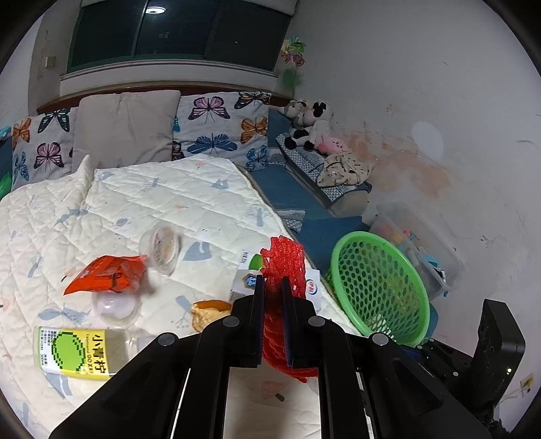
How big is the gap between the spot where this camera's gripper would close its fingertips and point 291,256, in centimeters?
2.3

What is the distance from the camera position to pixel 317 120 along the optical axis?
1125 mm

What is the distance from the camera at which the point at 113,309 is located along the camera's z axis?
0.17 meters

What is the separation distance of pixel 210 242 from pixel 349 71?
1354 mm

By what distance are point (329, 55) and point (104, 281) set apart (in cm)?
168.3

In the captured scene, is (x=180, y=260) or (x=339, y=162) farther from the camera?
(x=339, y=162)

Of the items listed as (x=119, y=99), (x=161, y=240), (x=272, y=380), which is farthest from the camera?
(x=119, y=99)

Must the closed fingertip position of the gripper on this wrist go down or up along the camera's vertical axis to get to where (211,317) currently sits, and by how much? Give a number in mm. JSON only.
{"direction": "down", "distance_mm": 63}

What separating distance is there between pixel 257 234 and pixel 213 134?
84.6 cm

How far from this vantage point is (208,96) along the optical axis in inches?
35.12

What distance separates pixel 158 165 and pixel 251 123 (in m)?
0.78

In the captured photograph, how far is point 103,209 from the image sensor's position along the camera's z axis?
294 millimetres

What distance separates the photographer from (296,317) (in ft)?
0.27

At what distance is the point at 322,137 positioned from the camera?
3.738ft

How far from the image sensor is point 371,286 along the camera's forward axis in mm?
493

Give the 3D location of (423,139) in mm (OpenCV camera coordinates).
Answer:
(725, -425, 718)

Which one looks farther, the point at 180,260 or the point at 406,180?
the point at 406,180

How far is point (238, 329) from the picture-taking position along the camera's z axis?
7.3 cm

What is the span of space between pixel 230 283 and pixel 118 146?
954 millimetres

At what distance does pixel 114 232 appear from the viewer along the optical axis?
27.1 centimetres

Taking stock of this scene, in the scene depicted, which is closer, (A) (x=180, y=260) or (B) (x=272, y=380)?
(B) (x=272, y=380)

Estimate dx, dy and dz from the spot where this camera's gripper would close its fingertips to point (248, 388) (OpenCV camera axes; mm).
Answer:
(-23, 135, 45)

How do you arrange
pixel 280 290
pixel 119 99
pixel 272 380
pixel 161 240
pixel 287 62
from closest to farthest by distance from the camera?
1. pixel 280 290
2. pixel 272 380
3. pixel 161 240
4. pixel 119 99
5. pixel 287 62

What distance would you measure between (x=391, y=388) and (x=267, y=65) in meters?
2.26

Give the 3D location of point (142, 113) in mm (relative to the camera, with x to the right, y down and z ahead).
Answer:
(-619, -568, 757)

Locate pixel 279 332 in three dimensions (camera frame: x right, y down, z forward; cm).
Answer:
(0.5, 5.8, 10.7)

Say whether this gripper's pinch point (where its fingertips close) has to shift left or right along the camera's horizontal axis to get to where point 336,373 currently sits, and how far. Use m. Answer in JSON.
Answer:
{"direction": "right", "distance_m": 0.021}
